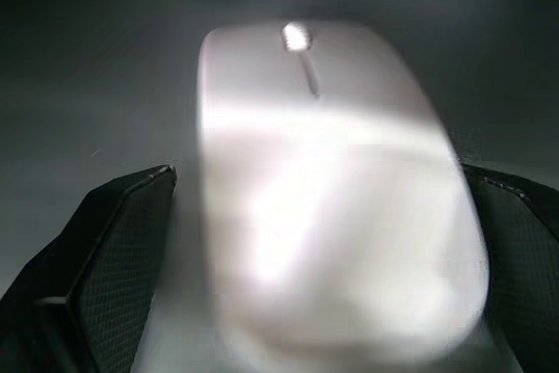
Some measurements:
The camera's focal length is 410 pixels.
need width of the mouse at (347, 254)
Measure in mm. Roughly 54 millimeters
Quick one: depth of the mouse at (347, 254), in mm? Roughly 76 millimeters
